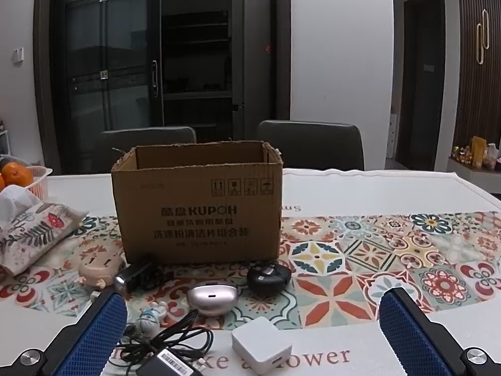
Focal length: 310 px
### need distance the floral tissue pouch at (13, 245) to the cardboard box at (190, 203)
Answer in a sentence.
The Euclidean distance from the floral tissue pouch at (13, 245) to the cardboard box at (190, 203) measures 30.9 cm.

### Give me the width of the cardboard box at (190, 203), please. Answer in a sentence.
The cardboard box at (190, 203) is approximately 22.3 cm in width.

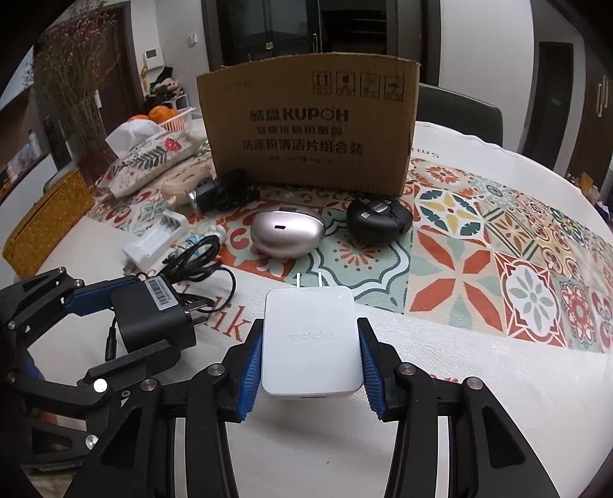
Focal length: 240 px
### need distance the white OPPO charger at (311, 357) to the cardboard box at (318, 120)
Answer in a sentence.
The Euclidean distance from the white OPPO charger at (311, 357) to the cardboard box at (318, 120) measures 19.8 cm.

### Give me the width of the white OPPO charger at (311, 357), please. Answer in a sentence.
The white OPPO charger at (311, 357) is approximately 4.2 cm in width.

